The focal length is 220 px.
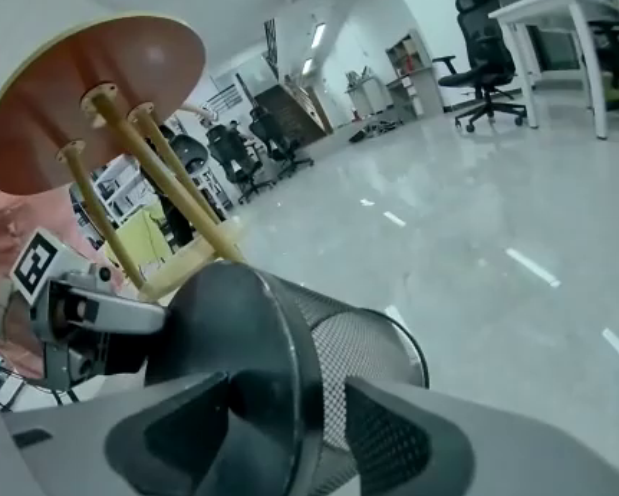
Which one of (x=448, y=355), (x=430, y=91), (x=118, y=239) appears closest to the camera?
(x=448, y=355)

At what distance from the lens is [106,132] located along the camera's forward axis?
16.40 inches

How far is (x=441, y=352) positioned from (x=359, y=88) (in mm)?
5144

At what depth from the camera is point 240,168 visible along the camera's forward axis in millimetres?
2884

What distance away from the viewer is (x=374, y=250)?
67.4cm

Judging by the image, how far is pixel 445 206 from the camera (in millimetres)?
699

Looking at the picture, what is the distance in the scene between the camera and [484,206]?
0.60 m

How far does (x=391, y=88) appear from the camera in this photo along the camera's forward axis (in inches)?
123.52

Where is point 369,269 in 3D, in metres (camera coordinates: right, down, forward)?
(0.171, 0.059, 0.605)

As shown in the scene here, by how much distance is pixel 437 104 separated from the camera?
2672 millimetres

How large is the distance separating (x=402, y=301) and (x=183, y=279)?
1.513 ft

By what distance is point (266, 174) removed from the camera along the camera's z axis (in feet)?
11.66

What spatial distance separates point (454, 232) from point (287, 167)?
3356 mm

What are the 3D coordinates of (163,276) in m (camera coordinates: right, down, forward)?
(-0.366, 0.065, 0.470)

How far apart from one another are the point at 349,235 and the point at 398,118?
11.454 ft

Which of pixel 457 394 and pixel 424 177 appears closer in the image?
pixel 457 394

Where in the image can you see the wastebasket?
(329, 337)

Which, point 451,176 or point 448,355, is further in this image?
point 451,176
